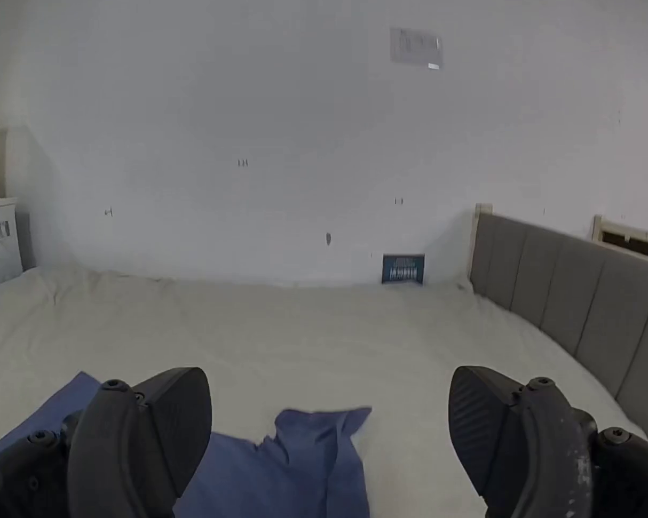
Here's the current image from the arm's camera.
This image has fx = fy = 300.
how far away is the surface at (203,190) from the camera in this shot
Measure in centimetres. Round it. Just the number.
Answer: 112
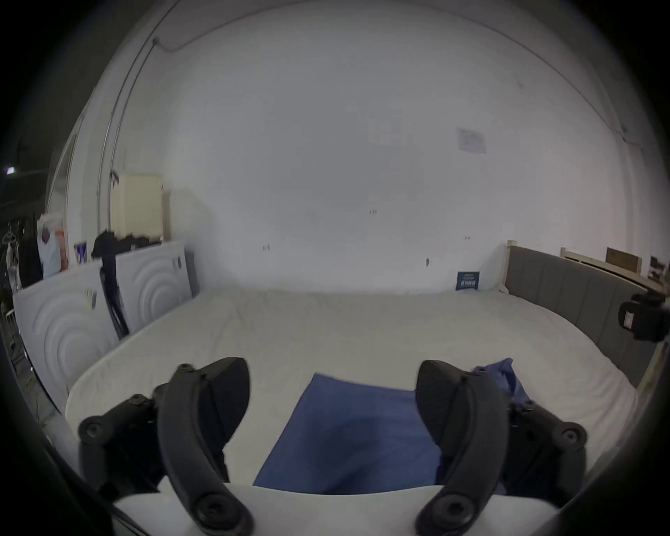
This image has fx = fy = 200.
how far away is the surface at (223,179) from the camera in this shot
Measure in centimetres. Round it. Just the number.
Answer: 110
